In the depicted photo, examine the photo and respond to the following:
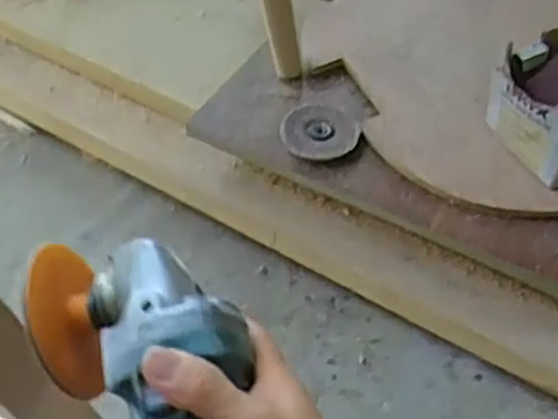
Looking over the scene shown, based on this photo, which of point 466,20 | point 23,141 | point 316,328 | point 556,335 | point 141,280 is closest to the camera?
point 141,280

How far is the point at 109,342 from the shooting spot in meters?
0.373

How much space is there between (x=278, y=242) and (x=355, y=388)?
0.208 meters

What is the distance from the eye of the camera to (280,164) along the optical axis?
2.803ft

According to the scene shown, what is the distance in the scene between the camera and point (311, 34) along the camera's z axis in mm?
977

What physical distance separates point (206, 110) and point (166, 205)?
16.1cm

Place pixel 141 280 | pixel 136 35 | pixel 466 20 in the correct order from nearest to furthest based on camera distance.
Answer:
pixel 141 280 < pixel 466 20 < pixel 136 35

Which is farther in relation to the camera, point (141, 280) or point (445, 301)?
point (445, 301)

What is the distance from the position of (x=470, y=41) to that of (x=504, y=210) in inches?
10.60

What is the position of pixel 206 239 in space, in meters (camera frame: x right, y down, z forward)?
(-0.099, 0.040, 0.963)

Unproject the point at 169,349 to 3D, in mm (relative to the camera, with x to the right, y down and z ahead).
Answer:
(-54, 69, 350)

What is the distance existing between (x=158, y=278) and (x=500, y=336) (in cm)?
53.2

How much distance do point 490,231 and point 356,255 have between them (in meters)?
0.164

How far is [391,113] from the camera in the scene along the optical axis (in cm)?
88.5

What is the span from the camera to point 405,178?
82.0 centimetres

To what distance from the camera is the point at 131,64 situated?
4.226 ft

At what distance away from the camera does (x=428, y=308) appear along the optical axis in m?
0.837

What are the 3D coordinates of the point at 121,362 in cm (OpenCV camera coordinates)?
(-8.2, 7.9, 36.6)

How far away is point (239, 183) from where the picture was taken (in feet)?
3.112

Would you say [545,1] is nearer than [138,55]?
Yes

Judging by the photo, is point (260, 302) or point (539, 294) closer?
point (539, 294)

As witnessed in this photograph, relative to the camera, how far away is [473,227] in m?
0.792

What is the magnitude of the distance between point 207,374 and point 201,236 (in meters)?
0.628
